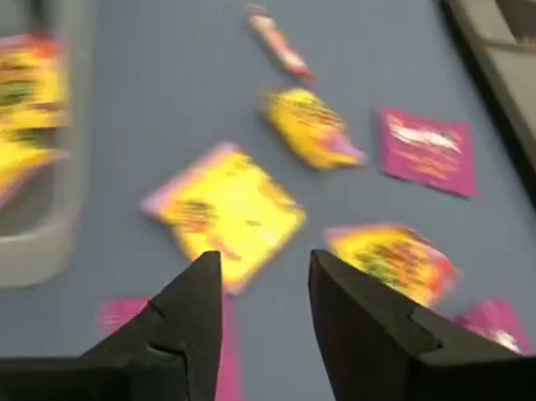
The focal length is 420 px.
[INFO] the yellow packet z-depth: 26.9 cm.
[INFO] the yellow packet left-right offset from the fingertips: Left by 1.2 cm.
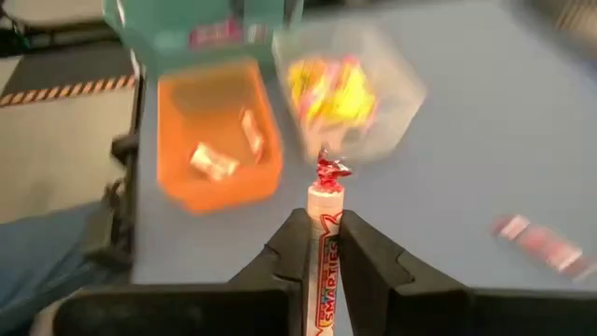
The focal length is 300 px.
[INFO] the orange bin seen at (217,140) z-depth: 40.4 cm.
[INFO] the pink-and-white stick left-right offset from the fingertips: Left by 0.2 cm.
